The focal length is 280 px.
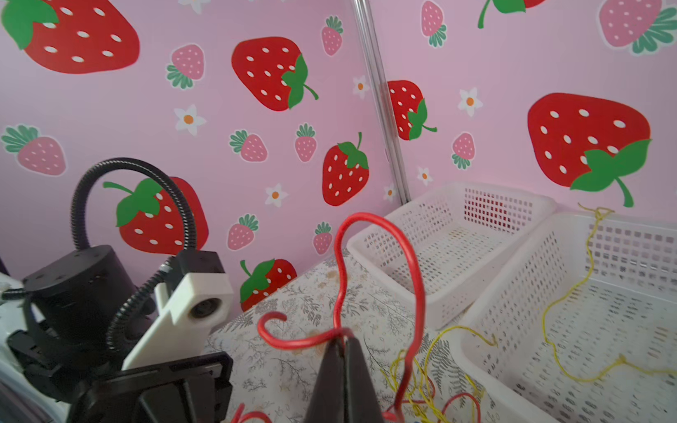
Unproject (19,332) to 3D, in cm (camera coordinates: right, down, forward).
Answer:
(-29.6, 10.5, 26.9)

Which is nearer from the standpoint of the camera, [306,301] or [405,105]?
[306,301]

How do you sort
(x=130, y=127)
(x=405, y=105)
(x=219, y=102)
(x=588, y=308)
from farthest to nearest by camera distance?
(x=405, y=105) → (x=219, y=102) → (x=130, y=127) → (x=588, y=308)

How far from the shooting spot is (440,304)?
16.54 inches

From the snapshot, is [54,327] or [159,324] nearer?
[159,324]

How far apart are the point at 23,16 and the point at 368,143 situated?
0.76 m

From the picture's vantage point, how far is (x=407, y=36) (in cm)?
68.7

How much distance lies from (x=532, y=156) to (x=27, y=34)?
966mm

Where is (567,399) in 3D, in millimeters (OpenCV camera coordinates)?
(277, 211, 338)

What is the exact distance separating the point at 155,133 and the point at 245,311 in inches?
17.11

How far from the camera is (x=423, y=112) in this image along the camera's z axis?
29.62 inches

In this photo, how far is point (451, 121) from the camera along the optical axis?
2.261 feet

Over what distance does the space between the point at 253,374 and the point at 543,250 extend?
543 mm

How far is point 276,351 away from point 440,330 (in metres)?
0.32

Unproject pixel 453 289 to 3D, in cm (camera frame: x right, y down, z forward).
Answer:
(17.0, 10.6, 40.9)

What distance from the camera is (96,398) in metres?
0.17

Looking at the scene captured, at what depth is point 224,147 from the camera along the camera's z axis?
66.5cm

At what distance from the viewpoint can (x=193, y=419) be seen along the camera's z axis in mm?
185

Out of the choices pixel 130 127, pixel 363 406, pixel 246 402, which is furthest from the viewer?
pixel 130 127

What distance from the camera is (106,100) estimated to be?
21.53 inches

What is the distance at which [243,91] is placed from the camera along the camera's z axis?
66.1 cm

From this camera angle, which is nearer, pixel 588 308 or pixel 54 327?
pixel 54 327

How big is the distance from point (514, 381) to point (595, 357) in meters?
0.11
